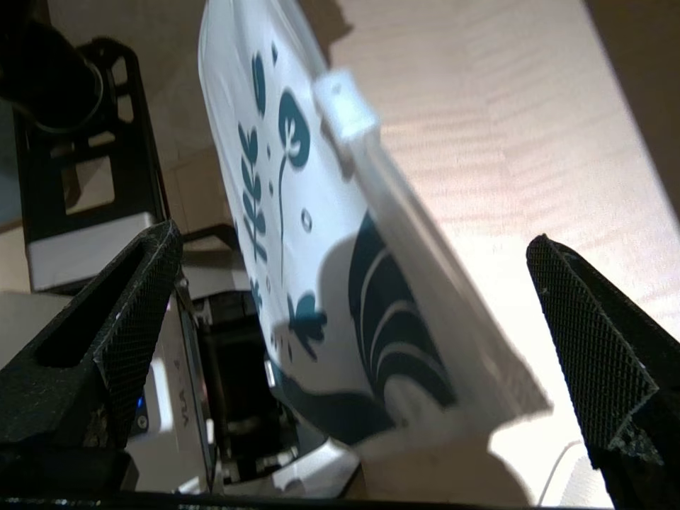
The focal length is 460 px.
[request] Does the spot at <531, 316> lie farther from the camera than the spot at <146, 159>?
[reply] No.
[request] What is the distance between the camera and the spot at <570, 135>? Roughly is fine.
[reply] Around 11 in.
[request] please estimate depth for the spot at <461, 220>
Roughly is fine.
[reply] Around 11 in.
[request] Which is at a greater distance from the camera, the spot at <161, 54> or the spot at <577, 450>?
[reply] The spot at <161, 54>.
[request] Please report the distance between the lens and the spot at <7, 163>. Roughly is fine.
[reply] Around 39 in.
